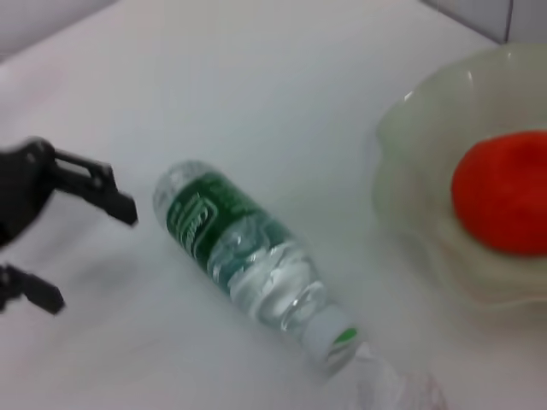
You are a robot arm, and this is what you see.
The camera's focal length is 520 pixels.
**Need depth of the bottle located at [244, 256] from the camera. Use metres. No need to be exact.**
Depth: 0.32 metres.

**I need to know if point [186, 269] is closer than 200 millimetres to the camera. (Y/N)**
N

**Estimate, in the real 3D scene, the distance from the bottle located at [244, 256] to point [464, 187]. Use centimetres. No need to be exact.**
Roughly 15 centimetres in a straight line.

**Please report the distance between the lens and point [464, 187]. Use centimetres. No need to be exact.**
The camera is 33 centimetres from point [464, 187].

